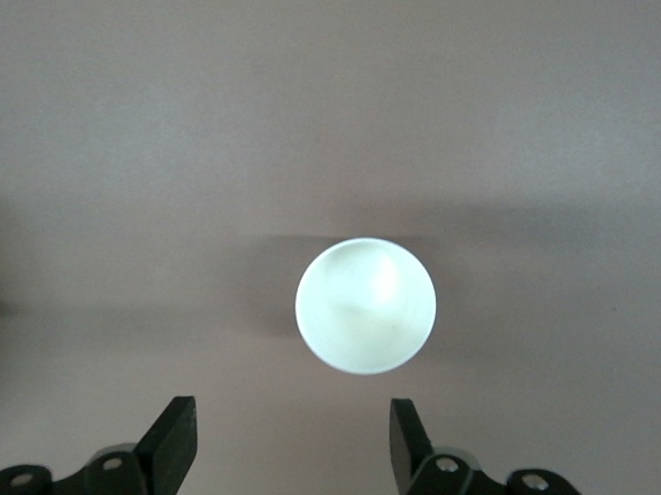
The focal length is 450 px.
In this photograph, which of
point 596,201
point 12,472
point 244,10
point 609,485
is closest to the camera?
point 12,472

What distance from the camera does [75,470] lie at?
1.134ft

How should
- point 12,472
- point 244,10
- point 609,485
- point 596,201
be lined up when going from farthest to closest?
point 609,485, point 596,201, point 244,10, point 12,472

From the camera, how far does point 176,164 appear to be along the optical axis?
0.312 meters

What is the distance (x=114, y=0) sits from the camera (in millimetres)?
295

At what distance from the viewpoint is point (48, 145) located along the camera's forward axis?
12.11 inches

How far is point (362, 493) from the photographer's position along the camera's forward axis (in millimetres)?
354

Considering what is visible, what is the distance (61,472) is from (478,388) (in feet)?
1.116

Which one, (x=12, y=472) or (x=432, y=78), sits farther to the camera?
(x=432, y=78)

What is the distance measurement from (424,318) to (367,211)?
0.319ft

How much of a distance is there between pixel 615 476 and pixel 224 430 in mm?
317

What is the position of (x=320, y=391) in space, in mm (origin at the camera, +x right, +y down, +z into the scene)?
(-8, 111, 340)

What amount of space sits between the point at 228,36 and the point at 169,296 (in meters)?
0.187

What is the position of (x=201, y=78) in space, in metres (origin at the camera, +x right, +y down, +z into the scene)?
(-0.088, -0.115, 0.304)

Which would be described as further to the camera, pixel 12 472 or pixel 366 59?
pixel 366 59

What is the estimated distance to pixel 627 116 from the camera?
1.037ft

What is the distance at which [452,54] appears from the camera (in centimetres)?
30.7

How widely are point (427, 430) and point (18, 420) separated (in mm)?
322

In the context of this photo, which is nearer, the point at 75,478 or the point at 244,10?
the point at 75,478

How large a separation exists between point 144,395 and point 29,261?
131 mm

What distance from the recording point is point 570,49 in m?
0.309

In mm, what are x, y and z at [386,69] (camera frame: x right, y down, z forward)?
(38, -121, 307)

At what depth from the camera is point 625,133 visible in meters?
0.318
